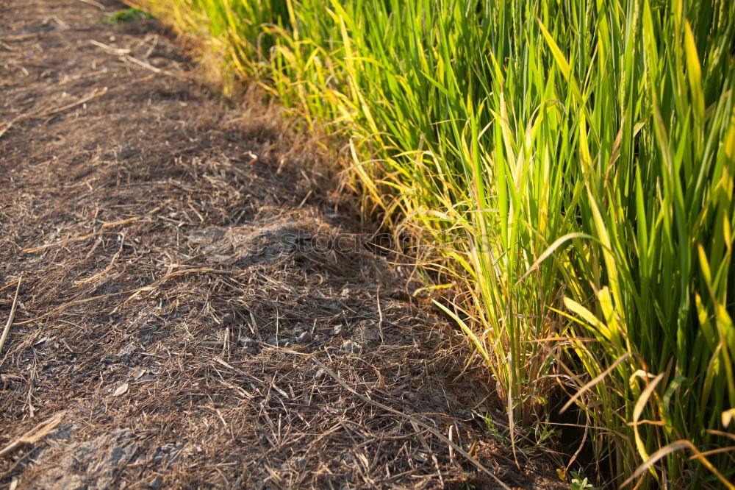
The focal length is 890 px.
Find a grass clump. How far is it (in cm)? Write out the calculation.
Position in the image: (126, 16)
Edge pixels: (102, 20), (149, 13)
Size in the image = sqrt((149 - 102)^2 + (20 - 13)^2) = 48 px
True size: about 22.0 cm
Depth = focal length * true size / size in the image = 890 * 22.0 / 48 = 407.9 cm
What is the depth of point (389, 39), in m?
2.780
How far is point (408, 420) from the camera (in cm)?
235.4
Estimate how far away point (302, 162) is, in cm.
313.8
